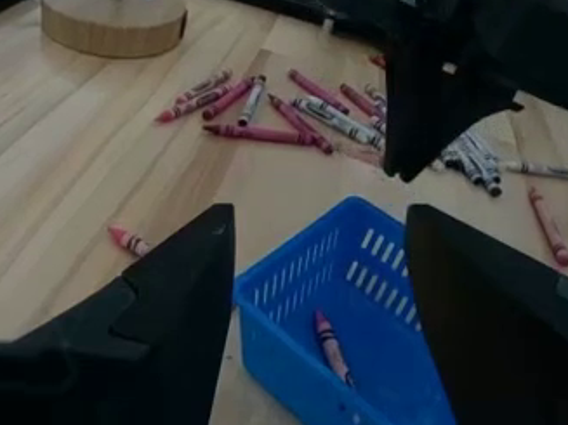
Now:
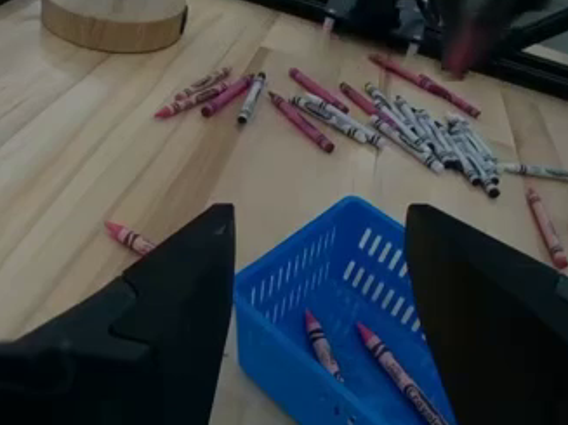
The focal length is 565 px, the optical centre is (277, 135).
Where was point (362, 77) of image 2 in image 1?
[362, 78]
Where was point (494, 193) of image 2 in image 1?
[495, 192]
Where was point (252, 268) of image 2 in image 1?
[255, 269]
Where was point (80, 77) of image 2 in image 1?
[81, 82]
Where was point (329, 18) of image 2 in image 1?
[328, 19]
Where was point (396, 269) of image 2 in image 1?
[399, 269]
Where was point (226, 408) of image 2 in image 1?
[231, 411]
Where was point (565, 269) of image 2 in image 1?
[567, 268]
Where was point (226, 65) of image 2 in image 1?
[226, 68]
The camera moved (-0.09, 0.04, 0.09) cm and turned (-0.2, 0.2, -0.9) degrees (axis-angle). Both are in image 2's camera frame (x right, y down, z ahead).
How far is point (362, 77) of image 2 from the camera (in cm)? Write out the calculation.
Same point in image 1: (362, 78)
Lens distortion: small
Without the rotation = (362, 78) rotated by (0.2, -0.2, 0.9) degrees = (361, 77)
Disparity in x = 361 - 362 = -1 px, too small to triangulate
Depth by eye ≈ 60.5 cm
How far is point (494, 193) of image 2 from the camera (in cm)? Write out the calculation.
Same point in image 1: (495, 192)
Lens distortion: small
Without the rotation = (495, 192) rotated by (0.2, -0.2, 0.9) degrees = (492, 193)
Disparity in x = 492 - 494 = -2 px, too small to triangulate
Depth by eye ≈ 46.8 cm
